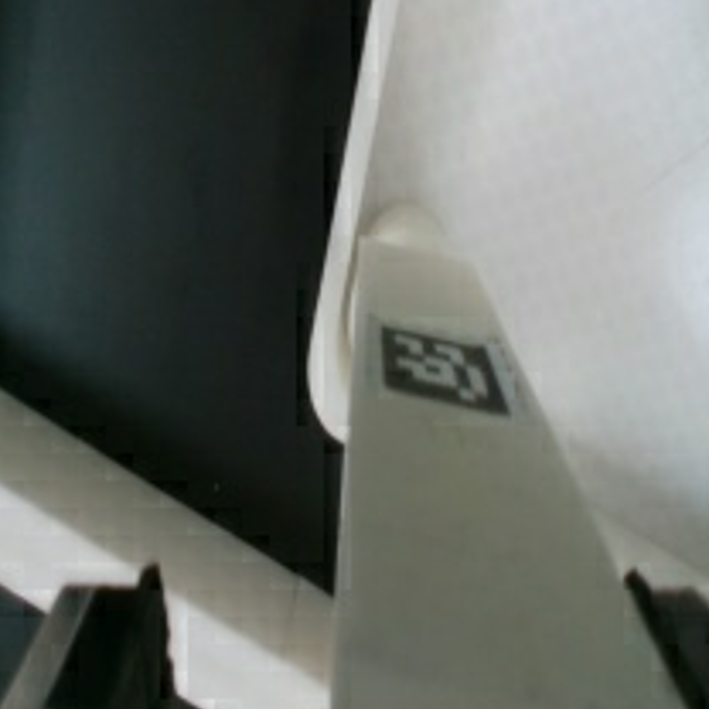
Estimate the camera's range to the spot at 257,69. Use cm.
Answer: 17.2
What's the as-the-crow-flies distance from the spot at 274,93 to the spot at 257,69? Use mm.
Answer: 7
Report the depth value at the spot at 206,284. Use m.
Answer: 0.184
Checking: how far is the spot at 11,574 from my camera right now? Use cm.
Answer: 17.2
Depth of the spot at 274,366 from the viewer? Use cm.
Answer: 18.8
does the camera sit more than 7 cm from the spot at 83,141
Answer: Yes.
